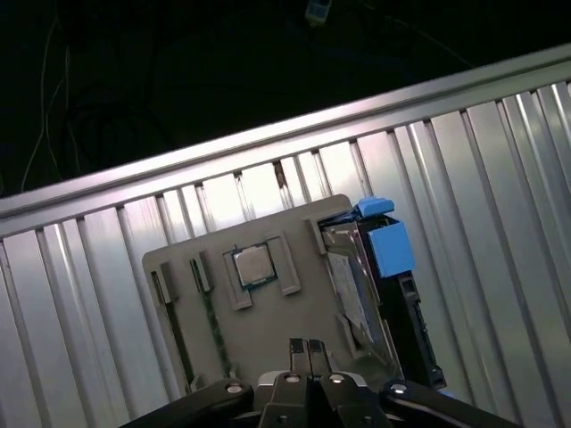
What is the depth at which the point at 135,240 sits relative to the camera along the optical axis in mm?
340

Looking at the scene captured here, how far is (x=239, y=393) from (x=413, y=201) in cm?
29.5

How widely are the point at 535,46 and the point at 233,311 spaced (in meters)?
1.38

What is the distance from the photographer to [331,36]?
44.90 inches

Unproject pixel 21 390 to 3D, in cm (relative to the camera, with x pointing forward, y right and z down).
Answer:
(32.9, -24.8, 16.2)

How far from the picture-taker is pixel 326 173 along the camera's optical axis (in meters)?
0.35

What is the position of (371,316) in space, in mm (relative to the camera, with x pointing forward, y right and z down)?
(213, 52, 59)

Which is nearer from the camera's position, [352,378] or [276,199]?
[352,378]

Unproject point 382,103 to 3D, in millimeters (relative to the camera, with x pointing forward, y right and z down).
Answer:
(351, 97, -115)

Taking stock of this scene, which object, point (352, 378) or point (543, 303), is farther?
point (543, 303)

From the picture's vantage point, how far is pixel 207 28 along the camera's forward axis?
44.32 inches

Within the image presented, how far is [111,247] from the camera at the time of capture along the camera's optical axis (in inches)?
13.33

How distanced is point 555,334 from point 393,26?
3.606 ft

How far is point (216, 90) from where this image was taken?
3.684ft

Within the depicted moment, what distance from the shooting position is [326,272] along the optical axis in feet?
1.10

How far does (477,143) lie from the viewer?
35.5cm

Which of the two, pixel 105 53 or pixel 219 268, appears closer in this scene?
pixel 219 268

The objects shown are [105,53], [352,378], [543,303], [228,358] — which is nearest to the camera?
[352,378]

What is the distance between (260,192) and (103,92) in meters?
1.04

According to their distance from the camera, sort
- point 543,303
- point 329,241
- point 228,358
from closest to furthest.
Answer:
point 329,241 < point 228,358 < point 543,303

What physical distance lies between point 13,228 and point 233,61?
3.112 feet

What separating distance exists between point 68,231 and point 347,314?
0.27m

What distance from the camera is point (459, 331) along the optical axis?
347 millimetres
